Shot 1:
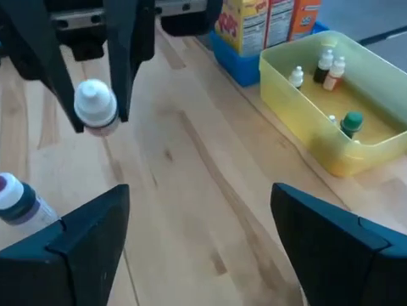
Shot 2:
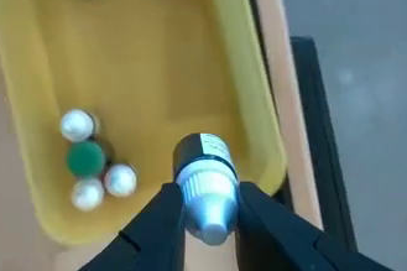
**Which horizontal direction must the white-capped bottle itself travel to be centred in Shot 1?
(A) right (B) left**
A

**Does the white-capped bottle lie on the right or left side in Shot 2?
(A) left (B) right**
A

